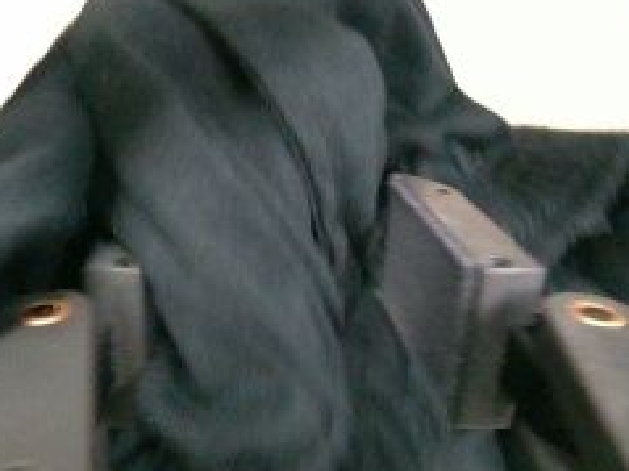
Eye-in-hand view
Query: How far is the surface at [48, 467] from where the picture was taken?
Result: Approx. 4.9 centimeters.
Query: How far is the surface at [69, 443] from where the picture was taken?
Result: Approx. 5.2 centimeters.
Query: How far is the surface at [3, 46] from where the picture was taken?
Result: Approx. 16.6 centimeters.
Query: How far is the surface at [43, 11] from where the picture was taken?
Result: Approx. 17.5 centimeters.
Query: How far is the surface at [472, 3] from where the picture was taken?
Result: Approx. 22.6 centimeters.
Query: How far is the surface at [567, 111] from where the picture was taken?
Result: Approx. 22.1 centimeters.
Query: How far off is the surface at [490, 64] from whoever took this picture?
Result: Approx. 21.7 centimeters.
